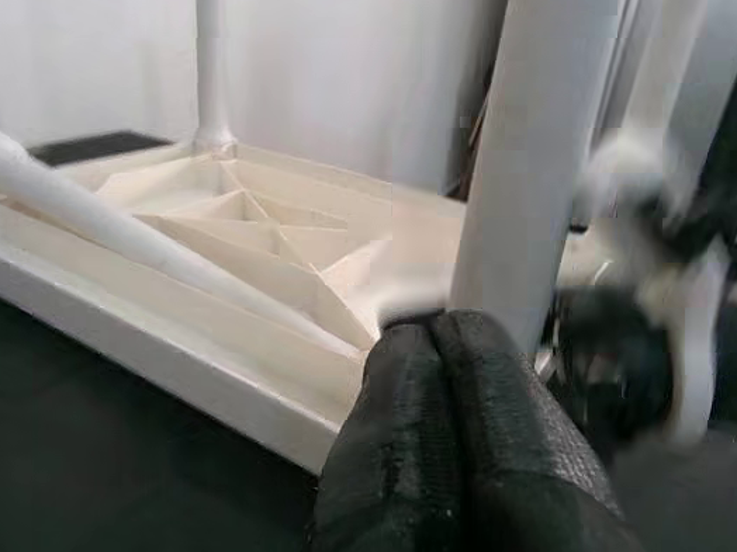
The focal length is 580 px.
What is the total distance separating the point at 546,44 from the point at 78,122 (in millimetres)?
706

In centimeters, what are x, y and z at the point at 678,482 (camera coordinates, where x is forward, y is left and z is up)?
(27.9, -15.6, -10.4)

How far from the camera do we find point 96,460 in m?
0.265

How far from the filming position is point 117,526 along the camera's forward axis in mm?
235

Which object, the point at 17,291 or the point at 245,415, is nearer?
the point at 245,415

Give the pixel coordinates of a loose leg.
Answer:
[99,217]

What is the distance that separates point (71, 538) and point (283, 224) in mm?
293

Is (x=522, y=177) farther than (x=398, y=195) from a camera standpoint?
No

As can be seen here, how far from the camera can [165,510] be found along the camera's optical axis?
0.243 meters

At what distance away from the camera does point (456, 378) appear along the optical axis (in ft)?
0.238

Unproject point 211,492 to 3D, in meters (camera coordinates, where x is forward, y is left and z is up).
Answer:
(0.253, 0.068, -0.095)

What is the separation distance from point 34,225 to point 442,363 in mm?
390

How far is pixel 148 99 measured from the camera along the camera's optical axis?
2.661ft

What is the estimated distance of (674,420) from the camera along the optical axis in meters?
0.205

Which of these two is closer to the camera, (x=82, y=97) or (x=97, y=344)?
(x=97, y=344)

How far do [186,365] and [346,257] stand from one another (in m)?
0.145

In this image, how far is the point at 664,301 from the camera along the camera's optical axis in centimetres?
21.4

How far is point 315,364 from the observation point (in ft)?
0.908
